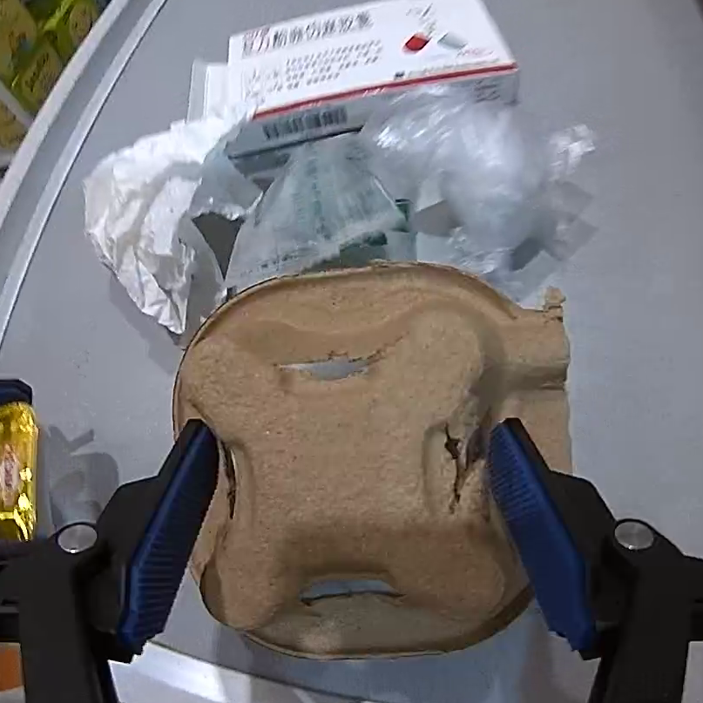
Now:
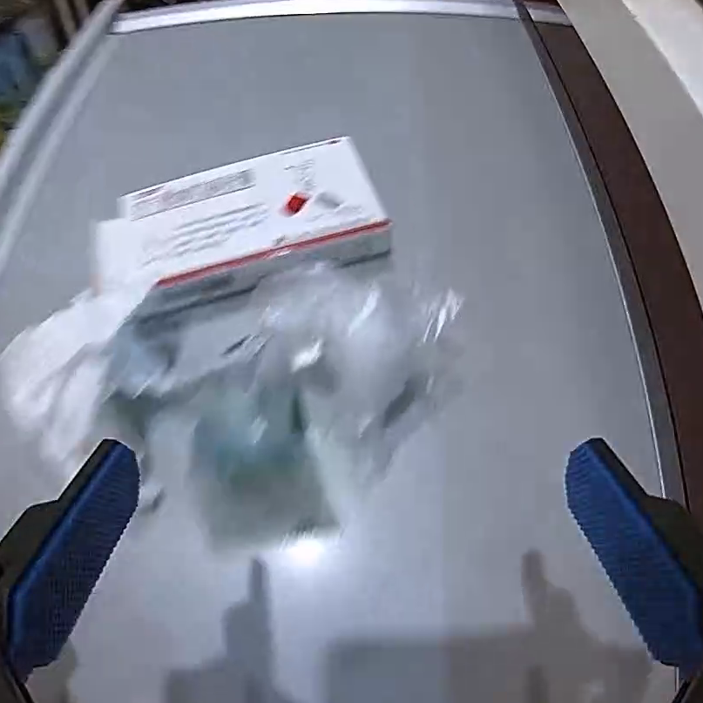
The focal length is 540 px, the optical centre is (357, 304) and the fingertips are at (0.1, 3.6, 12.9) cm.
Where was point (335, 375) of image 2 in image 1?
[453, 212]
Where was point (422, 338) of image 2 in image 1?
[553, 173]
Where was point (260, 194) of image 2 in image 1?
[376, 34]
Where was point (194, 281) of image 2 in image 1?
[302, 113]
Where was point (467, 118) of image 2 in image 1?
out of view
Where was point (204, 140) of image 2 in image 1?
out of view
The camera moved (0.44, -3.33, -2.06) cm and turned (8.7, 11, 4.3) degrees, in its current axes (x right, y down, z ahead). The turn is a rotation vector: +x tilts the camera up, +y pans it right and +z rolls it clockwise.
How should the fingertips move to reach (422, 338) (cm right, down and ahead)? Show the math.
Match in image 1: (553, 173)
Lens distortion: too large to triangulate
Depth ≈ 20.8 cm
Right of the camera = (x - centre x) × depth / focal length = (422 - 357) × 20.8 / 540 = 2.5 cm
Down from the camera = (y - centre y) × depth / focal length = (338 - 304) × 20.8 / 540 = 1.3 cm
From the fingertips = (right, down, depth) - fingertips = (2.5, 1.3, 20.8) - (0.1, 3.6, 12.9) = (2.4, -2.3, 7.9) cm
Would closing now pinch that exact spot? no
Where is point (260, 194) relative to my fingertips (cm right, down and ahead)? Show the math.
Match in image 1: (376, 34)
Lens distortion: too large to triangulate
Depth ≈ 26.0 cm
Right of the camera ≈ -4.8 cm
Down from the camera ≈ -5.4 cm
From the fingertips = (right, down, depth) - fingertips = (-4.8, -5.4, 26.0) - (0.1, 3.6, 12.9) = (-4.9, -9.0, 13.1) cm
Would closing now pinch that exact spot? no
